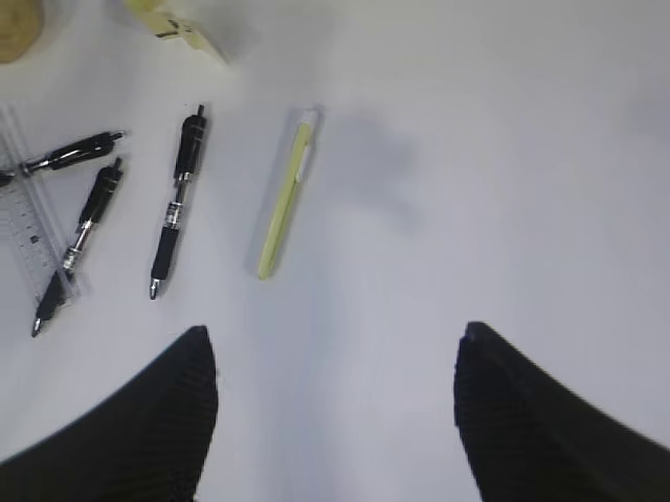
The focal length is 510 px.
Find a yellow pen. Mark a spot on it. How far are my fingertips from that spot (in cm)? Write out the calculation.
Where the fingertips would meet: at (331, 338), depth ~ 12.1 cm
Yellow pen: at (300, 149), depth ~ 36.6 cm
Forward = object depth - fingertip depth = 36.6 - 12.1 = 24.5 cm
Right of the fingertips ~ -2.4 cm
Down from the fingertips ~ -8.4 cm
Straight-line distance = sqrt(forward**2 + right**2 + down**2) = sqrt(24.5**2 + (-2.4)**2 + (-8.4)**2) = 26.0 cm
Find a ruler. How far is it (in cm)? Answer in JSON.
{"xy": [26, 232], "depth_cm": 39.3}
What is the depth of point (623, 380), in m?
0.350
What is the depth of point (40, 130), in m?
0.398
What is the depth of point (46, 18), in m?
0.403
